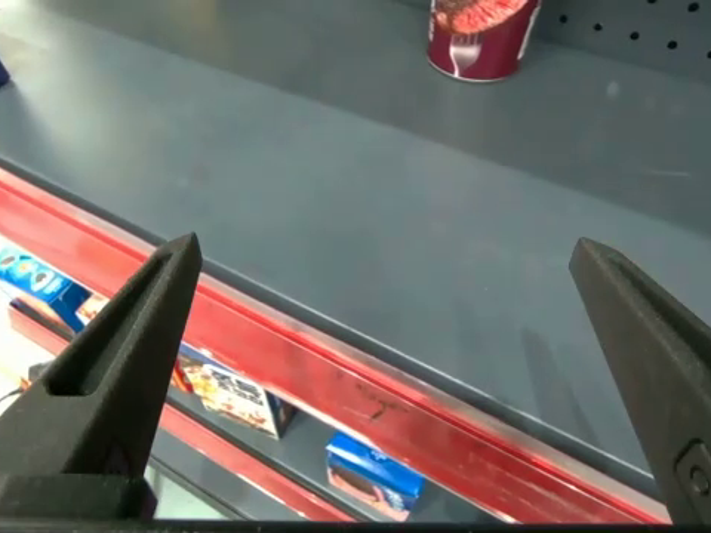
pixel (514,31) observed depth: 34.3 centimeters
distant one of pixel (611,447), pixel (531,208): pixel (531,208)
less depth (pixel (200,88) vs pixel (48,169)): pixel (48,169)
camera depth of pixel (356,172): 30.8 centimeters
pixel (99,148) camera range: 31.2 centimeters
